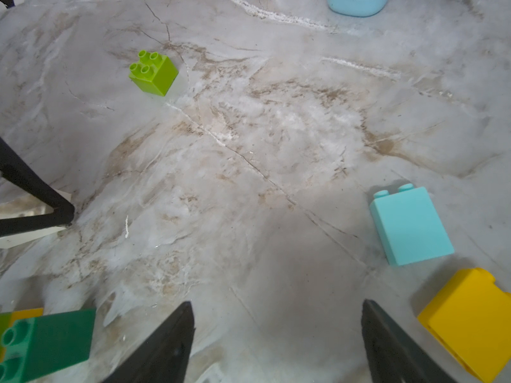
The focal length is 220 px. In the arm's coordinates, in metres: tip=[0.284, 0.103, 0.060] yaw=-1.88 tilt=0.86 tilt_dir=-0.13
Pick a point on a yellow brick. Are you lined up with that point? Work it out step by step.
Yellow brick: at (477, 322)
Going straight down, the gripper lands at: (295, 303)
Offset right in the picture ≈ 0.094 m
Offset up in the picture ≈ -0.005 m
Picture right, in the arm's axes = (cos(yaw), sin(yaw)) = (cos(-1.88), sin(-1.88)) = (-0.304, -0.953)
Picture up, in the arm's axes = (-sin(yaw), cos(yaw)) = (0.953, -0.304)
Move = offset right × picture right + offset up × picture up = 0.094 × (-0.304, -0.953) + (-0.005) × (0.953, -0.304) = (-0.033, -0.088) m
Target = tip + move = (0.284, 0.103) + (-0.033, -0.088) = (0.251, 0.015) m
Length of the move = √((-0.033)² + (-0.088)²) = 0.094 m
Lined up (within 0.02 m)? 0.094 ≥ 0.02, so no
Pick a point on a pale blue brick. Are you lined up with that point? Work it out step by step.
Pale blue brick: at (412, 229)
Going straight down, the gripper lands at: (295, 303)
Offset right in the picture ≈ 0.072 m
Offset up in the picture ≈ 0.040 m
Picture right, in the arm's axes = (cos(yaw), sin(yaw)) = (cos(-1.88), sin(-1.88)) = (-0.304, -0.953)
Picture up, in the arm's axes = (-sin(yaw), cos(yaw)) = (0.953, -0.304)
Move = offset right × picture right + offset up × picture up = 0.072 × (-0.304, -0.953) + 0.040 × (0.953, -0.304) = (0.016, -0.081) m
Target = tip + move = (0.284, 0.103) + (0.016, -0.081) = (0.300, 0.022) m
Length of the move = √(0.016² + (-0.081)²) = 0.083 m
Lined up (within 0.02 m)? 0.083 ≥ 0.02, so no
